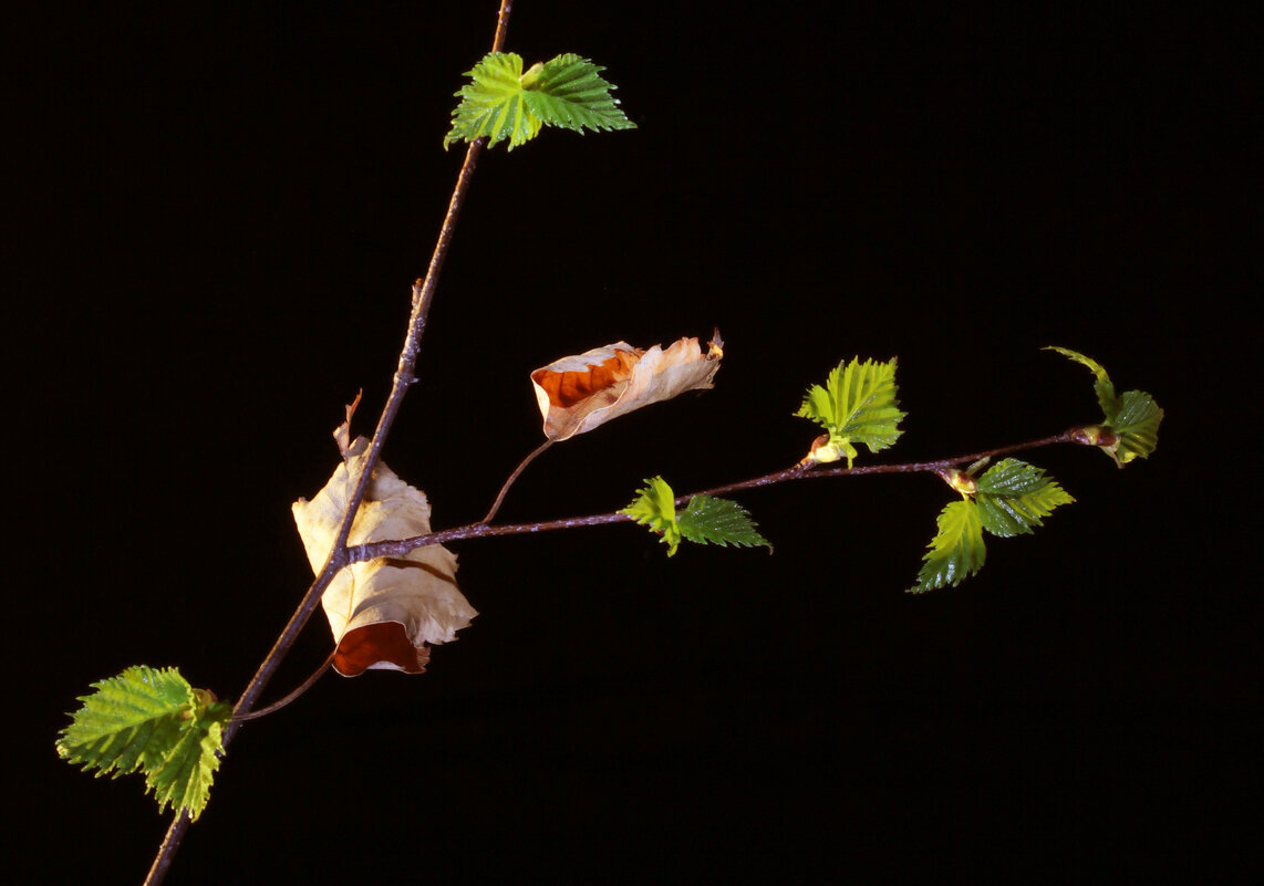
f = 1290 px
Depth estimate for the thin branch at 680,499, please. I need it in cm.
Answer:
About 23.3 cm.
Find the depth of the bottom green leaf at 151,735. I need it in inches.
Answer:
Looks like 8.9 in.
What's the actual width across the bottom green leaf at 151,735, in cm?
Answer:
About 2.6 cm, judging by the image.
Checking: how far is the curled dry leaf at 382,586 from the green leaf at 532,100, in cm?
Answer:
9.7 cm
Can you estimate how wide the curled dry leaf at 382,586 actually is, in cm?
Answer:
I'd say 2.7 cm.
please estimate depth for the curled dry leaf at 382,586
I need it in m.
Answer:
About 0.248 m.
